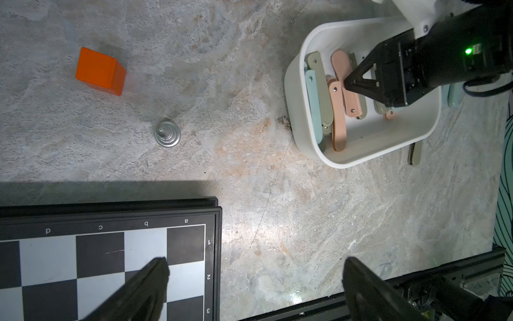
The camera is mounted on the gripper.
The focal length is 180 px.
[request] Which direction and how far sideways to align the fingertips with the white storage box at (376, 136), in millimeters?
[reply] 215 millimeters to the right
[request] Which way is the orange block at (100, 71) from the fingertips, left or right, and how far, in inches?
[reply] 5.8 inches to the left
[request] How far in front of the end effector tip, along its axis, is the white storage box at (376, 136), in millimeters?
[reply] 235 millimeters
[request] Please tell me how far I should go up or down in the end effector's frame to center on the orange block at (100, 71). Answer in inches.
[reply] 3.3 inches up
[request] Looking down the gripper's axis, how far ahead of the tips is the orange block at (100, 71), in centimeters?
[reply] 12.9 centimeters
